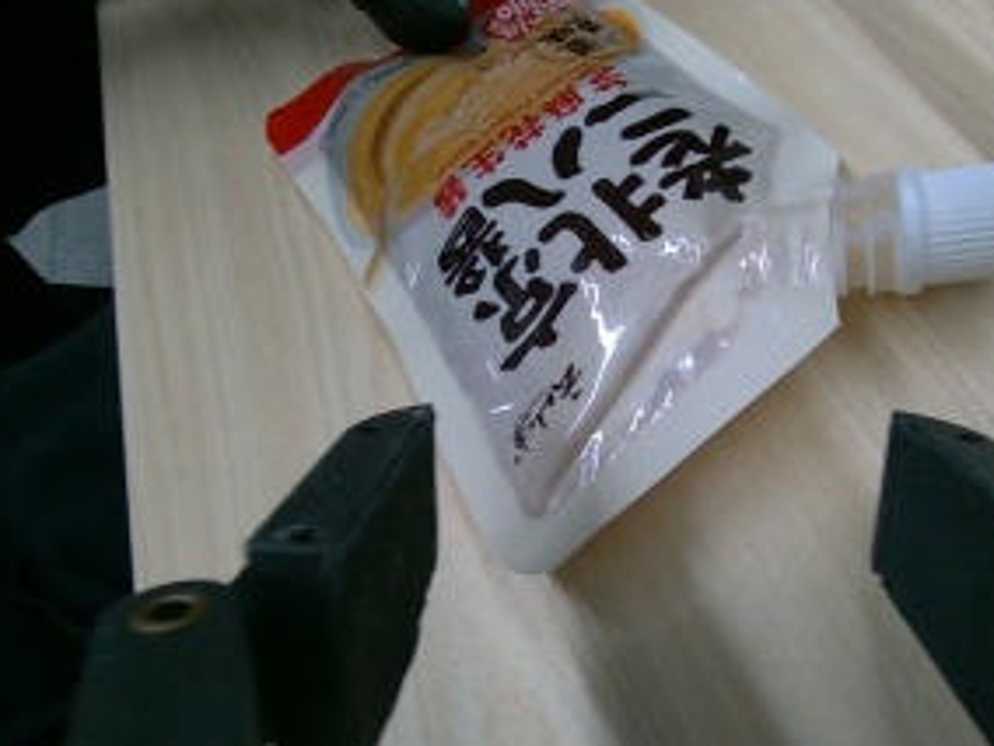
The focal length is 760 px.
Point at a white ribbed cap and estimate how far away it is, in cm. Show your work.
Location: (964, 204)
Opposite edges: (954, 171), (966, 279)
Apparent size = sqrt((966 - 954)^2 + (279 - 171)^2) = 109 px
Physical size: about 1.8 cm
Distance = focal length * physical size / apparent size = 760 * 1.8 / 109 = 12.6 cm
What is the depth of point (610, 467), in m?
0.132
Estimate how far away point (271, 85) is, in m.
0.226
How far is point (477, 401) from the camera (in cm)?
14.4
